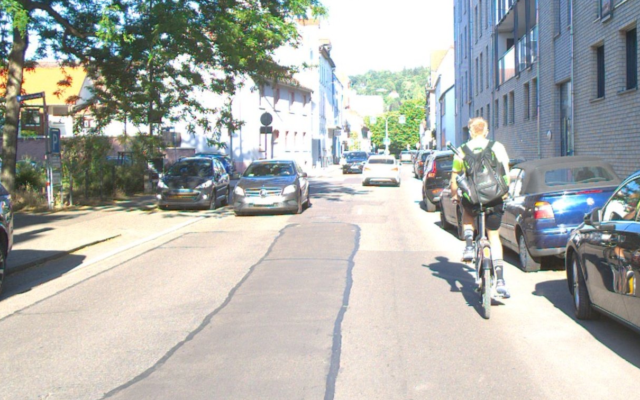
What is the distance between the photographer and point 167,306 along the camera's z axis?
30.5 ft

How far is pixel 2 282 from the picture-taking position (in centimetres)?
1052

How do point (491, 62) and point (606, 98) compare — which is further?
point (491, 62)

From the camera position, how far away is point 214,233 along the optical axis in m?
18.2

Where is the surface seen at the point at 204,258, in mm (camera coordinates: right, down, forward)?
(-1814, 875, 13758)

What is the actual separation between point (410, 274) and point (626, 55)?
358 inches

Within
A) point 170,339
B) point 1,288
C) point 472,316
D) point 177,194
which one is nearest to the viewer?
point 170,339

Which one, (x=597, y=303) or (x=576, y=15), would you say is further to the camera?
(x=576, y=15)

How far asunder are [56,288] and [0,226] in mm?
1206

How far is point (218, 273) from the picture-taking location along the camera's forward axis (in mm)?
11687

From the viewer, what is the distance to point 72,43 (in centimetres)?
2812

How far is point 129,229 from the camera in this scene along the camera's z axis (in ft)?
62.8

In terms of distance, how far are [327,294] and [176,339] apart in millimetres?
2376

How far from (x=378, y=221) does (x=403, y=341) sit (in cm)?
1245

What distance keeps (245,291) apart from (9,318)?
2511 mm

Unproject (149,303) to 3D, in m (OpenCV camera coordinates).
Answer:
(-1.87, 1.08, 9.66)

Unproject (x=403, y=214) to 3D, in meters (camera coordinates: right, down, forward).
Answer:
(2.20, 0.36, 22.35)

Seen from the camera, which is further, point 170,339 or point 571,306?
point 571,306

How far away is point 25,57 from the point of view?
25.3 metres

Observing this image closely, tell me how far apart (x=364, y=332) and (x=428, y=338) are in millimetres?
596

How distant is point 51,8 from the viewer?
26.0m

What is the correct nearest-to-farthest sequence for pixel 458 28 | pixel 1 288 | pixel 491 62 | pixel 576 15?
1. pixel 1 288
2. pixel 576 15
3. pixel 491 62
4. pixel 458 28

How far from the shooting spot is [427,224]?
19.2 m
